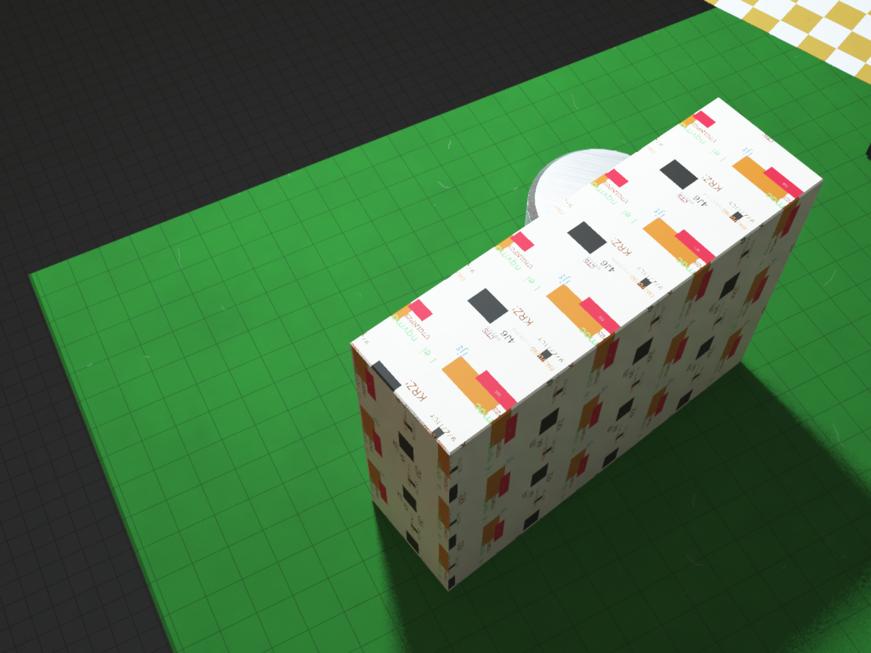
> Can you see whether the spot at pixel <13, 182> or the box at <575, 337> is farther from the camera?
the spot at pixel <13, 182>
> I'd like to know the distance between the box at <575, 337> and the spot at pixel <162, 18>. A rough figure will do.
176 cm
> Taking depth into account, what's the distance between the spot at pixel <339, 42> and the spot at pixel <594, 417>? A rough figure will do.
160 cm
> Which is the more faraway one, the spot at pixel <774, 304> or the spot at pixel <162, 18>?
the spot at pixel <162, 18>
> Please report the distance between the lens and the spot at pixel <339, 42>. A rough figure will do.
197 cm
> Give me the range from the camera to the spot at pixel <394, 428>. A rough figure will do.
45 cm
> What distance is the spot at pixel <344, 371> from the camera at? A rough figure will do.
61 cm
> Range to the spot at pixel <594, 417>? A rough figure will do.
50 cm
